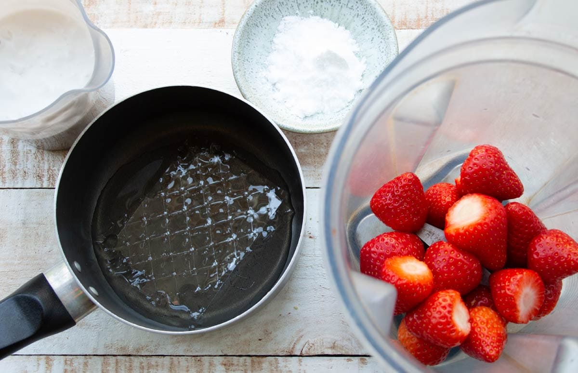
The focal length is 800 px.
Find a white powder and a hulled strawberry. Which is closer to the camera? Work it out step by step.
White powder: at (313, 66), depth ≈ 52.5 cm
Hulled strawberry: at (479, 228), depth ≈ 42.1 cm
Comparison: 42.1 < 52.5
Closer to the camera: hulled strawberry
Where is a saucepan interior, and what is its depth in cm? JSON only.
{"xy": [180, 209], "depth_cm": 51.0}
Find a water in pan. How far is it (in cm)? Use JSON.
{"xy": [190, 234], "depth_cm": 50.6}
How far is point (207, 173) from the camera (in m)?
0.517
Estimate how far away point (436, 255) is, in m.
0.429
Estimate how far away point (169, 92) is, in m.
0.498
